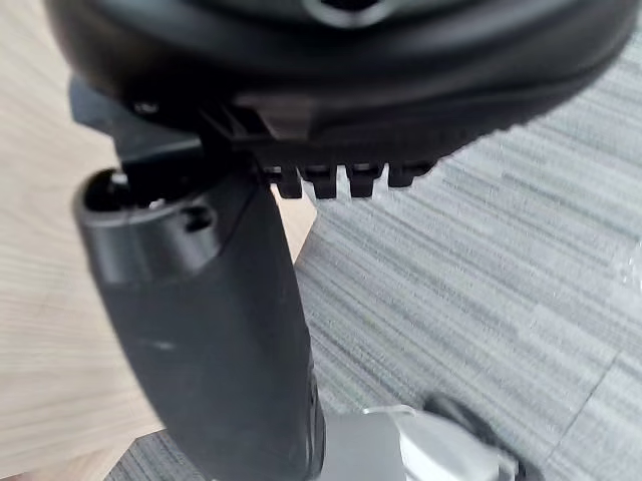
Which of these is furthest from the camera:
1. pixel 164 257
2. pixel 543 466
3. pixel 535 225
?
pixel 535 225

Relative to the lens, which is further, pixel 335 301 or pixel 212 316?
pixel 335 301

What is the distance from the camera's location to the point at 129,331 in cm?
5.4

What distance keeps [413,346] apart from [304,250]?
30.3cm

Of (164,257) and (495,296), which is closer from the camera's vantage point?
(164,257)

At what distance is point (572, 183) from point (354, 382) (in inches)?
22.64

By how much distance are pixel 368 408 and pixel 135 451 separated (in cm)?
52.4

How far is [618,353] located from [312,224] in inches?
23.72

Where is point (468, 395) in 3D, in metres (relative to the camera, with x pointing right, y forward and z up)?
(0.248, 0.529, -0.264)

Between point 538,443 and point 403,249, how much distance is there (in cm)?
39.2

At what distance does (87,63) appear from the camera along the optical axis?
0.044 metres

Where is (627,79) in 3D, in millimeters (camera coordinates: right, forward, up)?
(639, 625, 351)

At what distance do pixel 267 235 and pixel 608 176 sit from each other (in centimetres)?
77.0

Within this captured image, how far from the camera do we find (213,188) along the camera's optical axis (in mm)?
51

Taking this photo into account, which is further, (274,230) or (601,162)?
(601,162)

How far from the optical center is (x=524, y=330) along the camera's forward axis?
21.21 inches

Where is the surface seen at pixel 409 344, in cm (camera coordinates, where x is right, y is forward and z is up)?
(15.7, 57.6, -19.0)

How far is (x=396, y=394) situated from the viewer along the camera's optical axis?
0.556m

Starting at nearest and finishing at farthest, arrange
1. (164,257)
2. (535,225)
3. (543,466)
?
(164,257) → (543,466) → (535,225)

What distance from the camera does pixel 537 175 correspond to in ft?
2.006

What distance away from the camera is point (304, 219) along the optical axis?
2.172ft

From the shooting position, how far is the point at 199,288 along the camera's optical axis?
5.2 cm

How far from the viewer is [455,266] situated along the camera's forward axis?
0.597m
